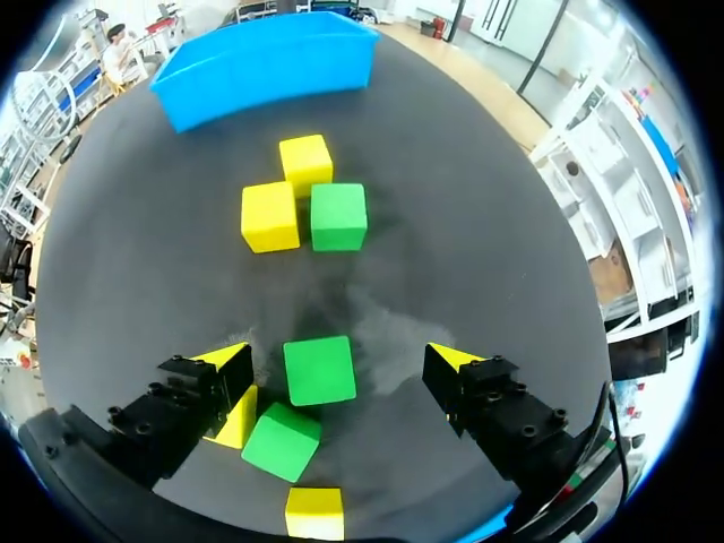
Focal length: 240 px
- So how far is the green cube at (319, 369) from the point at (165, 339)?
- 11.3 centimeters
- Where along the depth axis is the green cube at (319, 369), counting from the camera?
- 9.5 centimeters
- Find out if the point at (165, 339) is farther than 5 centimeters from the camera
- yes
